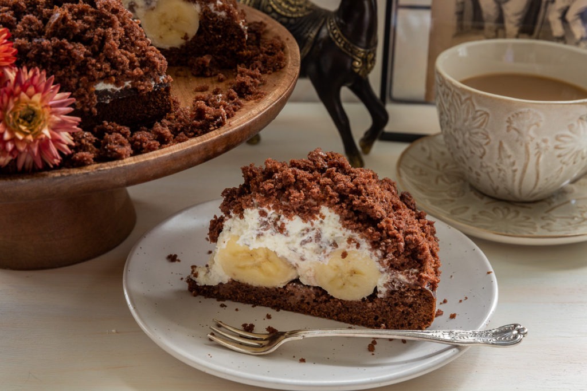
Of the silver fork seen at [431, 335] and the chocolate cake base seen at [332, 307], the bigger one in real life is the silver fork.
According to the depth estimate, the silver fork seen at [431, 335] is 42.6 centimetres from the camera.
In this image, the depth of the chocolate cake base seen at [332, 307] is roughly 46.2 centimetres.
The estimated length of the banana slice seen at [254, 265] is 4.1 centimetres.
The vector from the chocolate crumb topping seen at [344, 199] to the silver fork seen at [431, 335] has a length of 7.4 centimetres.
